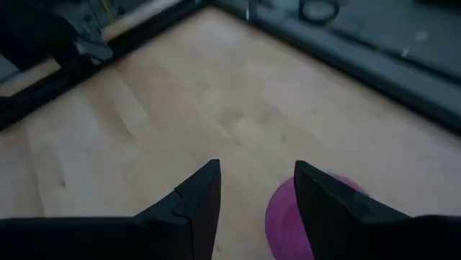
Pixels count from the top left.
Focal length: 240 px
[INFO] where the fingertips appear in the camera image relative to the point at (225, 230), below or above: Above.
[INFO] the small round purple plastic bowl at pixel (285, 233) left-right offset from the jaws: 5.5 centimetres to the right.
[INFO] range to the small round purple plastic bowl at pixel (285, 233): 28.6 centimetres.
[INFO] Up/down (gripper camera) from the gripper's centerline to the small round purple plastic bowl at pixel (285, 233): Down.
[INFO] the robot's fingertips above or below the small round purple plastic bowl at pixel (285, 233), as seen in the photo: Above.
